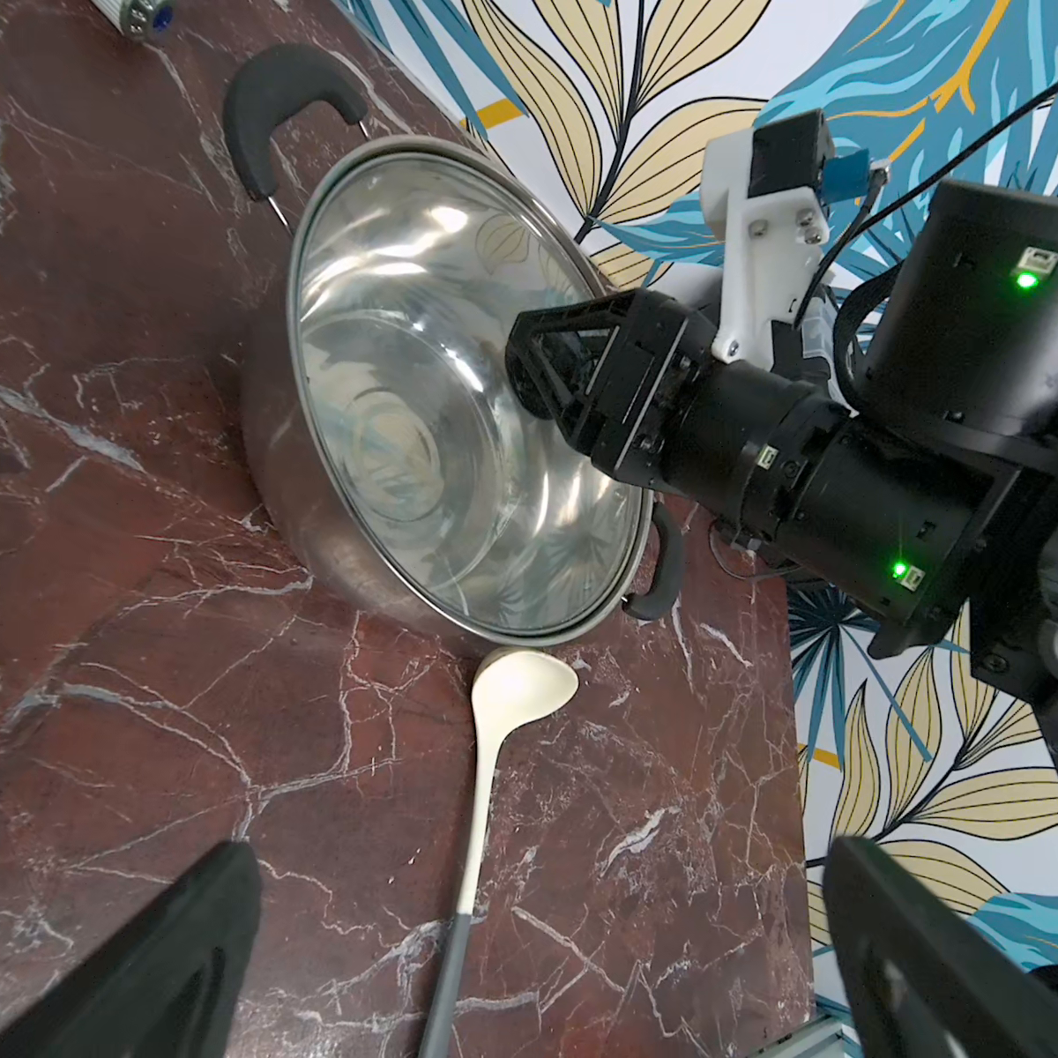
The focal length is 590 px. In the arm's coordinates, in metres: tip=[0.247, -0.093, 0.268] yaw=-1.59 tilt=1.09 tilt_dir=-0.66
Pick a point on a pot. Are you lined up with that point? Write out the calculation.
Pot: at (270, 495)
Spot straight below the gripper: (93, 786)
Error right in the picture ≈ 0.037 m
Error up in the picture ≈ 0.123 m
Picture right, in the arm's axes = (cos(yaw), sin(yaw)) = (cos(-1.59), sin(-1.59)) = (-0.019, -1.000)
Picture up, in the arm's axes = (-sin(yaw), cos(yaw)) = (1.000, -0.019)
Move = error right · picture right + error up · picture up = 0.037 · (-0.019, -1.000) + 0.123 · (1.000, -0.019) = (0.122, -0.039) m
Goal = tip + move = (0.247, -0.093) + (0.122, -0.039) = (0.369, -0.132) m
Distance to move = √(0.122² + (-0.039)²) = 0.128 m
Lined up (within 0.02 m)? 0.128 ≥ 0.02, so no
